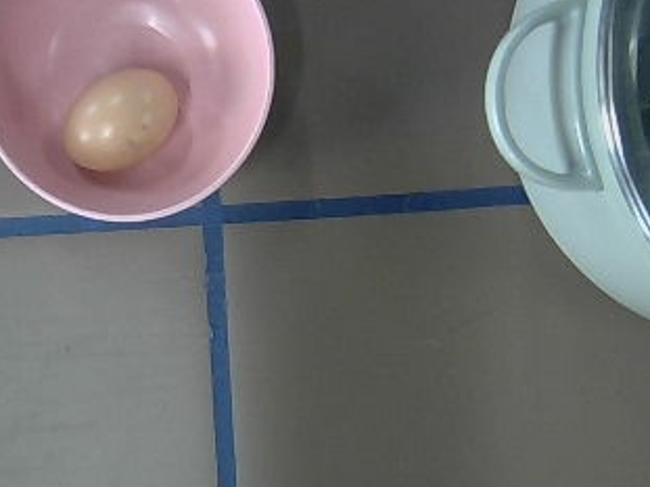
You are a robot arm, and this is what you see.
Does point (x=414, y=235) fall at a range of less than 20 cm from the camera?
Nope

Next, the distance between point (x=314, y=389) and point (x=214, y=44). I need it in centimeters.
Roughly 18.0 cm

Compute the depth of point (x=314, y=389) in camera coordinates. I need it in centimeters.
Roughly 49.9 cm

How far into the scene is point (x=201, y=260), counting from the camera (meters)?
Roughly 0.489 m

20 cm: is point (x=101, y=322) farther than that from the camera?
Yep

